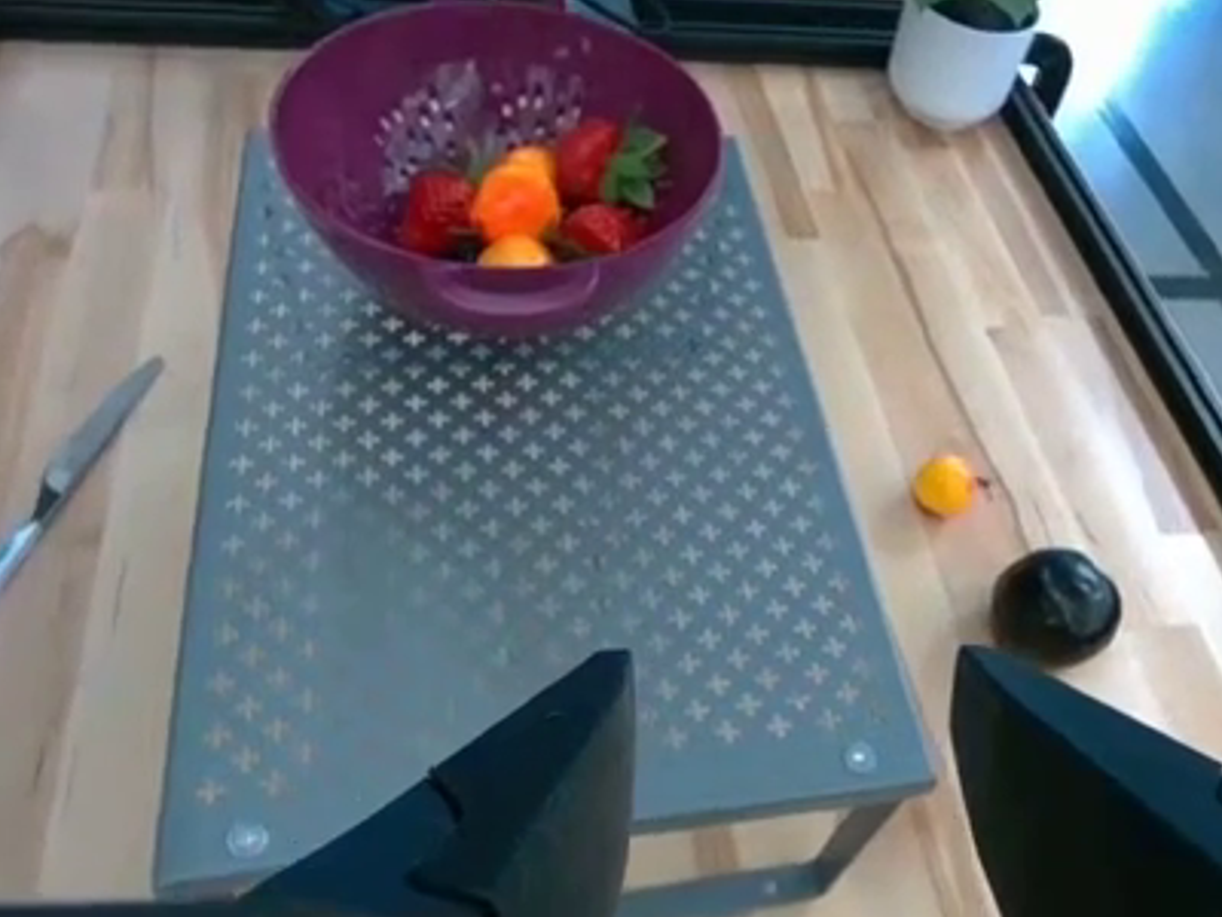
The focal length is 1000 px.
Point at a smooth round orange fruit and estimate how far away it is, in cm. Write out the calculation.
Location: (514, 212)
Opposite edges: (471, 203), (557, 203)
Size in pixels = 557 − 471 = 86 px
Physical size ≈ 3.0 cm
Depth = focal length × physical size / size in pixels = 1000 × 3.0 / 86 = 34.9 cm
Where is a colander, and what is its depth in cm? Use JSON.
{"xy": [444, 74], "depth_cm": 38.0}
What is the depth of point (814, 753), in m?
0.301
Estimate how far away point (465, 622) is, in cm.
31.0
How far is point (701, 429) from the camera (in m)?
0.366
